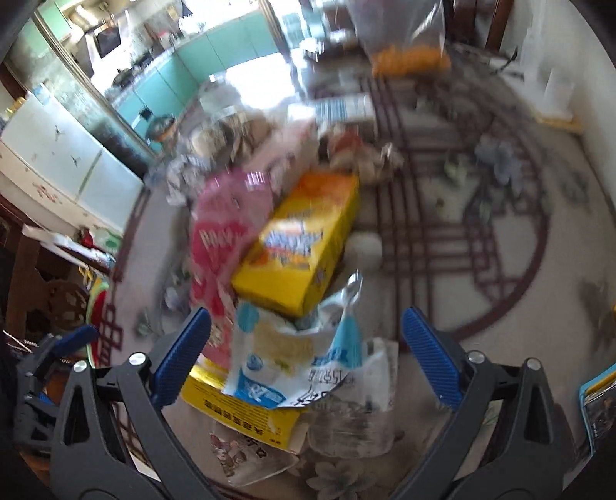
[INFO] pixel (466, 149) camera range: 0.23 meters
[INFO] depth diff pixel (355, 64) - pixel (312, 377): 0.25 meters
[INFO] pixel (139, 342) distance from lens: 0.24 meters
[INFO] measured depth of pixel (457, 244): 0.19 meters
[INFO] camera depth of pixel (253, 106): 0.38 meters
